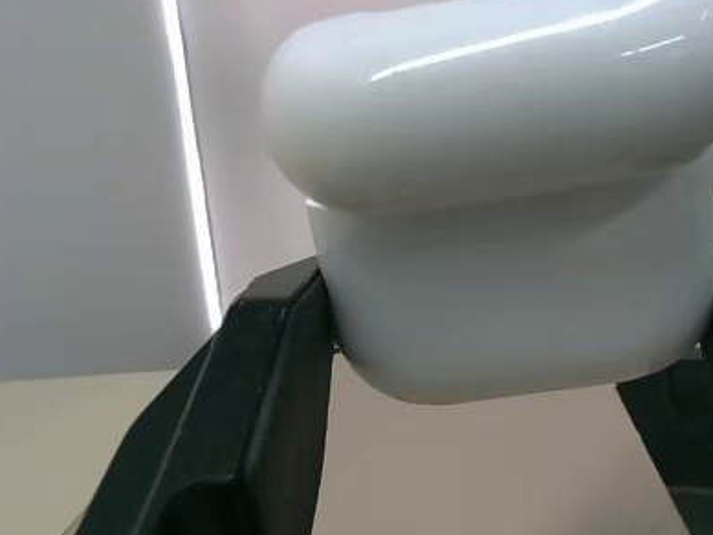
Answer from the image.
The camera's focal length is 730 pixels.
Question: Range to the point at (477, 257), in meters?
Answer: 0.086 meters

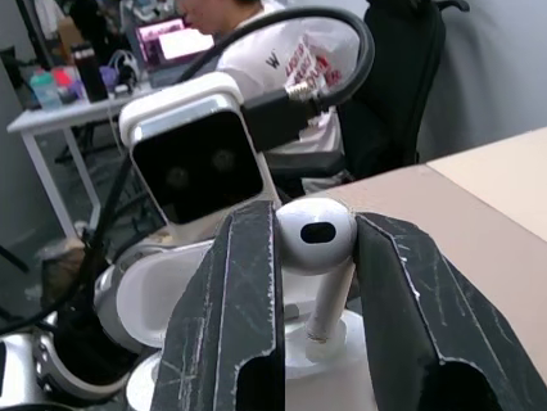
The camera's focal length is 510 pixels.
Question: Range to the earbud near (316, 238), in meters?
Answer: 0.098 meters

